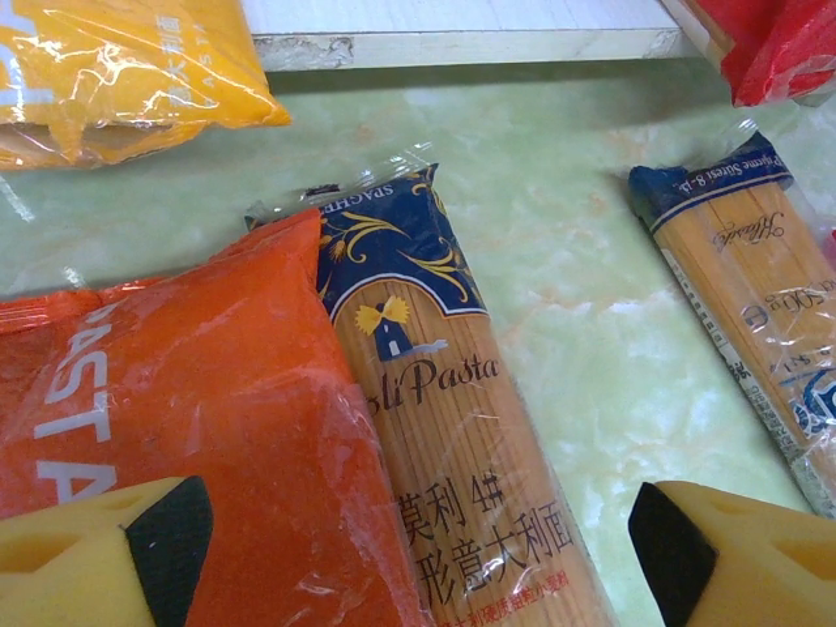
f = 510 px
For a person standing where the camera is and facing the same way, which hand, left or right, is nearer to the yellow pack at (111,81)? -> left
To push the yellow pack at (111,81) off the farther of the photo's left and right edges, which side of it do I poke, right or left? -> left
